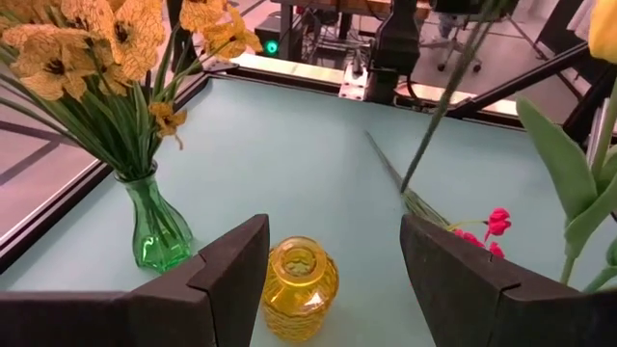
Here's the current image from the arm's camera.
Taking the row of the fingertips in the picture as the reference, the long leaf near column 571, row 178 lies above it.
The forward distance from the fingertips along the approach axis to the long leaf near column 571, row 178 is 6 cm.
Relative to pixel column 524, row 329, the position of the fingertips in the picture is higher.
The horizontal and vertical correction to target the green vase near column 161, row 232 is 17 cm to the left and 11 cm down.
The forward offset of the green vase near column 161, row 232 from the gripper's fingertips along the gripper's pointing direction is 19 cm.
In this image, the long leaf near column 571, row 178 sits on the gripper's right.
